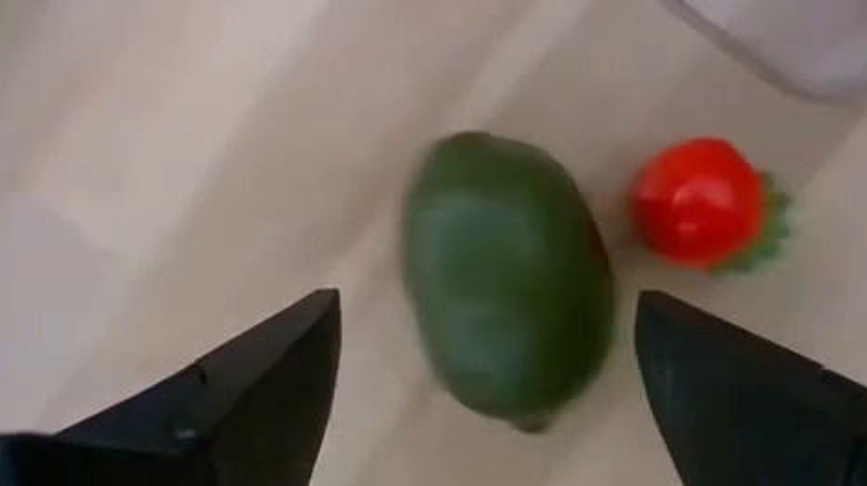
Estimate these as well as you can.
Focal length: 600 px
The small red tomato lies at roughly fifteen centimetres from the camera.
The small red tomato is roughly three centimetres across.
